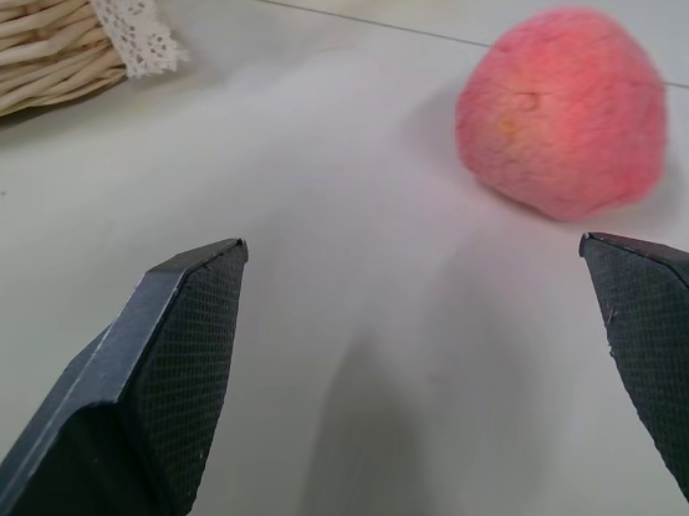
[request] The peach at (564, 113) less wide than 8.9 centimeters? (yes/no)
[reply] Yes.
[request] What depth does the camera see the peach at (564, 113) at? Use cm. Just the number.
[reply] 13.8
